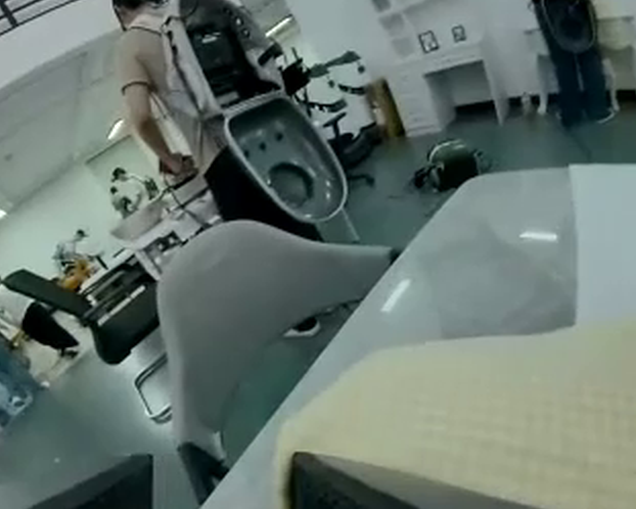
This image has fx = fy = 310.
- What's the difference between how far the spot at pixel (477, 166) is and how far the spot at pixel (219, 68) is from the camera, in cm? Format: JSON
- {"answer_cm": 108.4}
